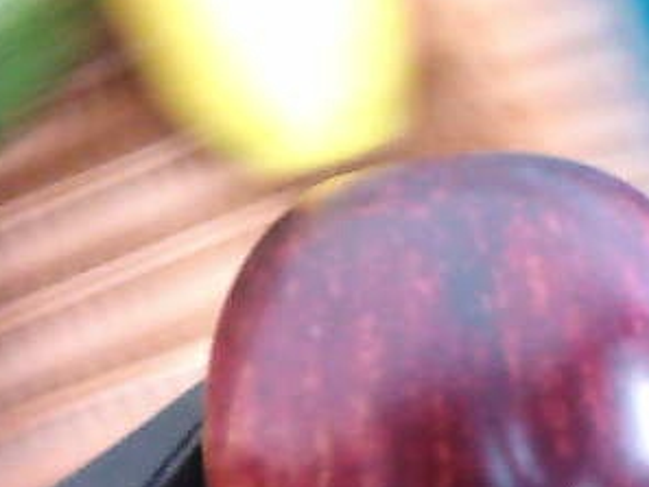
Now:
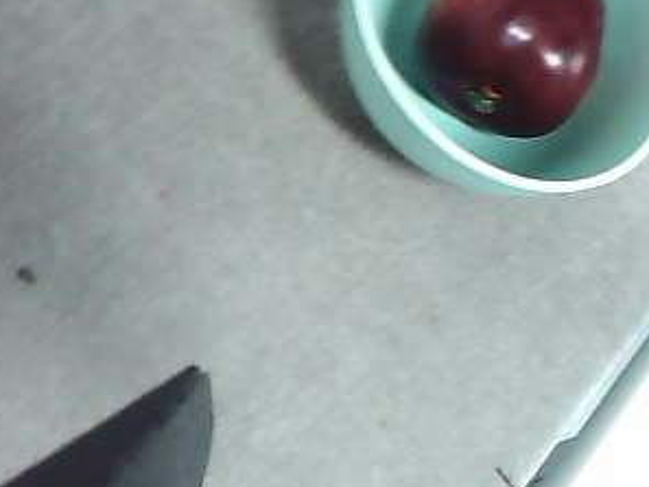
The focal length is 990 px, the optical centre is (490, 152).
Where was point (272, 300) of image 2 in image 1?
out of view
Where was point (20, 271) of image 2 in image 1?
out of view
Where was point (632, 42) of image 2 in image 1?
out of view
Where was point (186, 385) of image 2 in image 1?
on the gripper
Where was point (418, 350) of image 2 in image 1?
out of view
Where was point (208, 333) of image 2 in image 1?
out of view
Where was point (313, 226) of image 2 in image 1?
out of view
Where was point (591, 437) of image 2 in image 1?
out of view
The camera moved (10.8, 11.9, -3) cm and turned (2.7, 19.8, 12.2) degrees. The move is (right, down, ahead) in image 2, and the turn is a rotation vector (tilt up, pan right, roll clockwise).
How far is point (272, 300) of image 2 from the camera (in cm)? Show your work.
Match in image 1: out of view, so can't triangulate
Depth ≈ 30.3 cm
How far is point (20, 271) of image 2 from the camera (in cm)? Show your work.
Match in image 1: out of view, so can't triangulate
Depth ≈ 27.3 cm
